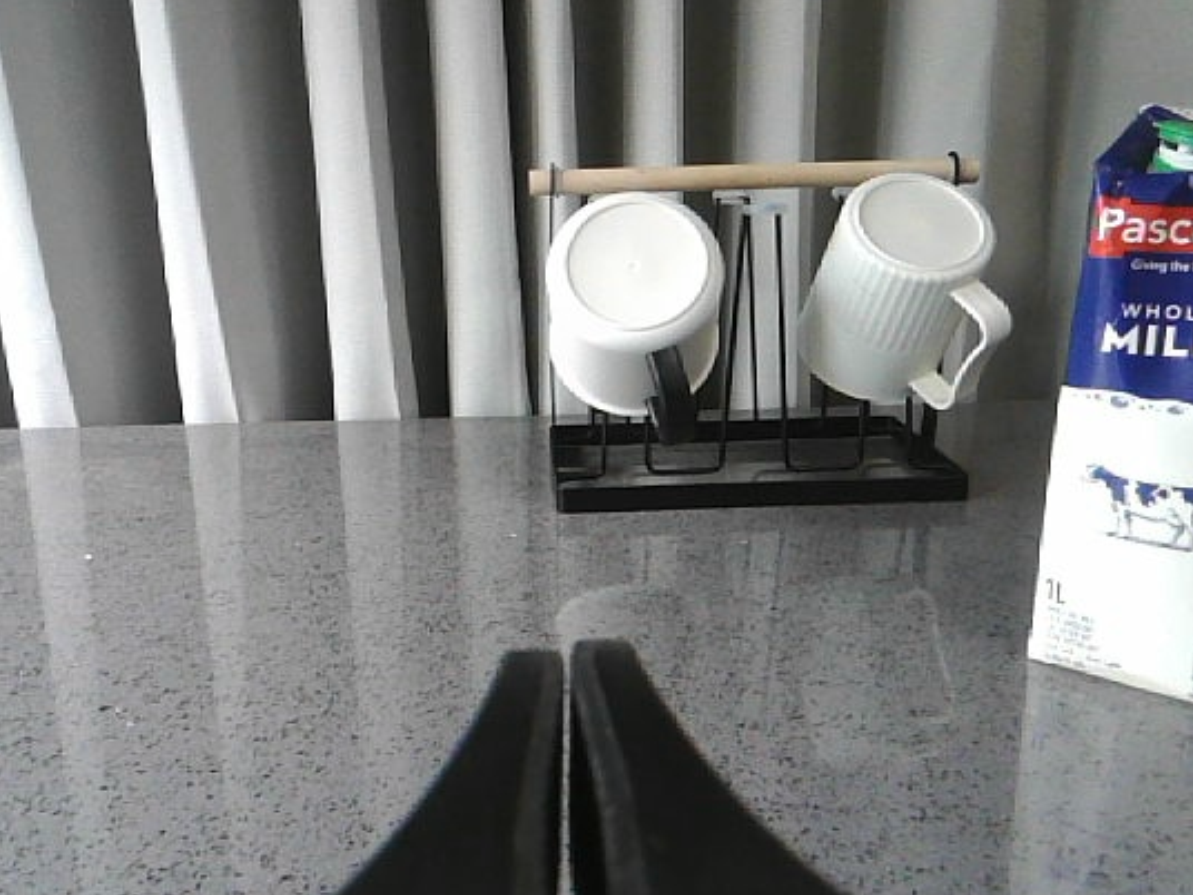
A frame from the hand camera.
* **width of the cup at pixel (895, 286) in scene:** 4.0 inches
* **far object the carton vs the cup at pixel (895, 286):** the cup
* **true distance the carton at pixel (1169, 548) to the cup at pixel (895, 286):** 7.7 inches
